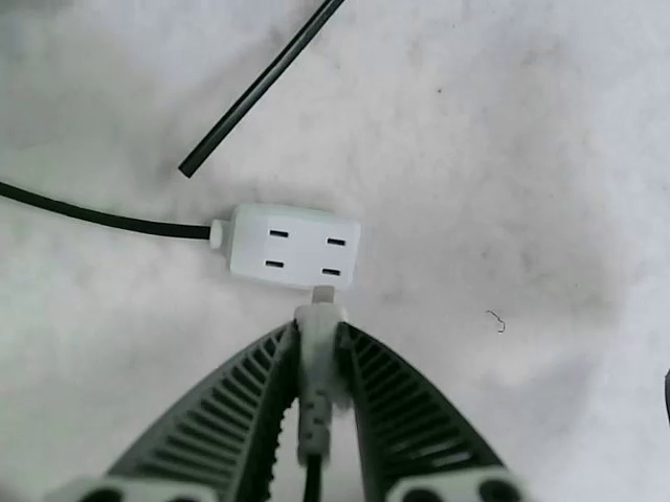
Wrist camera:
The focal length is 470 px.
Which one is closer up, point x=478, y=258 or the outlet block located at x=294, y=246?
outlet block located at x=294, y=246
I want to know how far point x=431, y=375 is from the camera. [cm] Roughly is fine. Just the number.
23
How far is point x=6, y=440 from me, looking through this camera in cm? Roughly is fine. Just the number.
20
Compute the depth of point x=631, y=325 in camera coordinates. [cm] Roughly is fine. Just the number.
24
Please tell me the depth of point x=5, y=266 as seen from the camera. [cm] Roughly is fine. Just the number.
19
How far is point x=172, y=170 from me, looking through this camera in cm? Roughly is fine. Just the number.
19
